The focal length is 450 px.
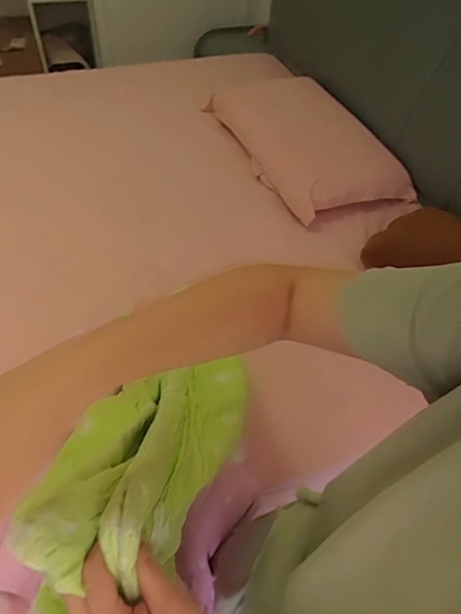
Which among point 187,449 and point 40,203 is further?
point 40,203

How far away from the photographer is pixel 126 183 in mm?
1887

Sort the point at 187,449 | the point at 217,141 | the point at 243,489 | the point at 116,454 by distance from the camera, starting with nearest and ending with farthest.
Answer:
the point at 116,454 → the point at 187,449 → the point at 243,489 → the point at 217,141

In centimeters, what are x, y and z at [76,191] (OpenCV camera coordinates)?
(-68.7, -51.5, 201.8)

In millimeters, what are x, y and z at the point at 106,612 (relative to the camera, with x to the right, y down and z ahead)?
(-75, 184, 273)

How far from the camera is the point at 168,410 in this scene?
0.466 metres

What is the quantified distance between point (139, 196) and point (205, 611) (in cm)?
151.6

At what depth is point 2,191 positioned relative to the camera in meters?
2.051

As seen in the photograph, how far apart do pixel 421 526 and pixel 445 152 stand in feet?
3.872

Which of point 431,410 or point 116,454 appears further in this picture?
point 116,454

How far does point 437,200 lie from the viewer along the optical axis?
1.471 meters

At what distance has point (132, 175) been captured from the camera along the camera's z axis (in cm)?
179.9

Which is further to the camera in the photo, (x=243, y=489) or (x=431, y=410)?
(x=243, y=489)

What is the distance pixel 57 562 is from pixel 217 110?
5.277ft

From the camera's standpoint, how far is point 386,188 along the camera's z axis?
1358mm

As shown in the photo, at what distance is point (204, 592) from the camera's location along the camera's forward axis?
869 millimetres

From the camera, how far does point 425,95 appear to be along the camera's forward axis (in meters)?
0.960

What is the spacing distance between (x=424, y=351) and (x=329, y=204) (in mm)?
1109

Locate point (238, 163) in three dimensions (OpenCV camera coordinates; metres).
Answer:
(0.025, -0.479, 1.511)

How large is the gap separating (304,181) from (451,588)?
128.0 cm

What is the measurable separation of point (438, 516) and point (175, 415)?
28.1cm

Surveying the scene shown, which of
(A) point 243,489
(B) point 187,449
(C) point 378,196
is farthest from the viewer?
(C) point 378,196

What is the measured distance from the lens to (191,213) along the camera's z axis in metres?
1.744
